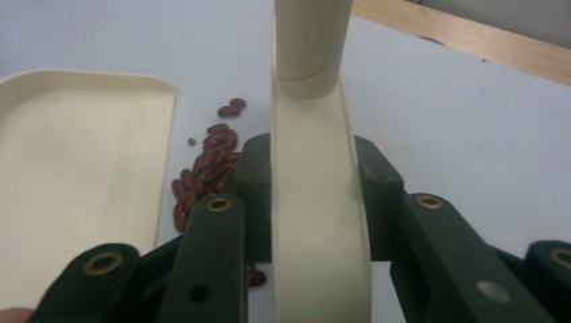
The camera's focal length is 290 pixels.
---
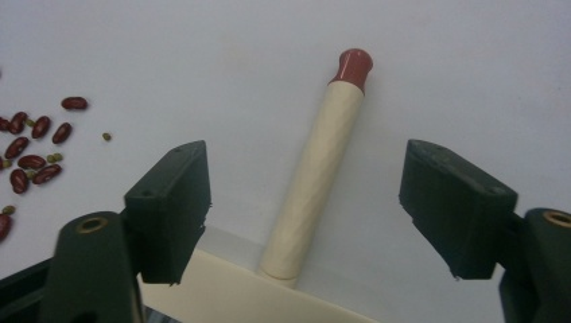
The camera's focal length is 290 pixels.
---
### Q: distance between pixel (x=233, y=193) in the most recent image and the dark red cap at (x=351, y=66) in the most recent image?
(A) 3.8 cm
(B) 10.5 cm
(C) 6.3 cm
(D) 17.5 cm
B

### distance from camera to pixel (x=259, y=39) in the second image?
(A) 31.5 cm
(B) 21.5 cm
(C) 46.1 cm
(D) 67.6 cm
B

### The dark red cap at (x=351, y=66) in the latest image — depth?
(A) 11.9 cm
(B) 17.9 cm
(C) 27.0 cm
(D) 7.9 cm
B

